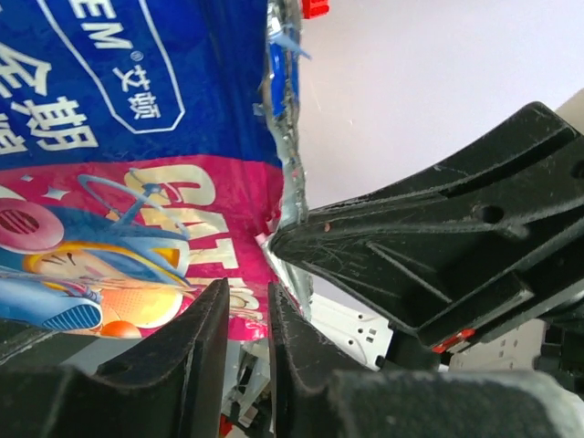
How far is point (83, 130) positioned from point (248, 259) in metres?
0.087

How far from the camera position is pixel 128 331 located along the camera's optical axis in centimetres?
26.3

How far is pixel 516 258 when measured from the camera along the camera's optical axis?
0.154 metres

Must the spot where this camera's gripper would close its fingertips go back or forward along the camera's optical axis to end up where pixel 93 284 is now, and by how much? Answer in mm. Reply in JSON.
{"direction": "forward", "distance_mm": 67}

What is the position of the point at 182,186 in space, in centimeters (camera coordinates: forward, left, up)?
(14.4, 4.1, 1.2)

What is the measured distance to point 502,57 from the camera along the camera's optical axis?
59.8 cm

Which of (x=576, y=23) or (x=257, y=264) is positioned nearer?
(x=257, y=264)

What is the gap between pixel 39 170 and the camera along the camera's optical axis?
136mm

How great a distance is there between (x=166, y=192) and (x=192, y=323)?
6.6cm

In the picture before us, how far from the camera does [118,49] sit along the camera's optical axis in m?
0.099

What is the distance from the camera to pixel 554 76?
1.899 feet

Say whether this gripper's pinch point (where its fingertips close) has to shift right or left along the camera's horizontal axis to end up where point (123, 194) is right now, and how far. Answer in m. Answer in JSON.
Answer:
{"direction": "left", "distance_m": 0.048}

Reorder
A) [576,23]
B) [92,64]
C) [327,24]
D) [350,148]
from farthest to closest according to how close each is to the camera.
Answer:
[350,148] > [327,24] > [576,23] > [92,64]

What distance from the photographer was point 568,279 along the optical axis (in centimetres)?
15.1

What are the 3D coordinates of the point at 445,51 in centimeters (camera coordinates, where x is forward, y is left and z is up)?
(62.5, -23.9, 26.1)

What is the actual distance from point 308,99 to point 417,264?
61.9 cm

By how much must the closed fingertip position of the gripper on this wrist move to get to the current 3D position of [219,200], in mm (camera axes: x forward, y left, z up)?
(2, 11, 33)

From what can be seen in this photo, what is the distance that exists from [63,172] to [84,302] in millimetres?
131

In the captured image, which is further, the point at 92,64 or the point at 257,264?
the point at 257,264

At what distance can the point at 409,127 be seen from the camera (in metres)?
0.685

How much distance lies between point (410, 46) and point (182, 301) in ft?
1.912

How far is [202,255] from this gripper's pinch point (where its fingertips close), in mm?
41

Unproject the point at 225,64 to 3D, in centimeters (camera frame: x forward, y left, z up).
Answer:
(10.2, 1.7, 4.0)

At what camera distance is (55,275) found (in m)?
0.200

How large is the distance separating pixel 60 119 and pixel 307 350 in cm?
10.2

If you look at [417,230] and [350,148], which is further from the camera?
[350,148]

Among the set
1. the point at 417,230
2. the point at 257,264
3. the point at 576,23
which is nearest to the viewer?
the point at 417,230
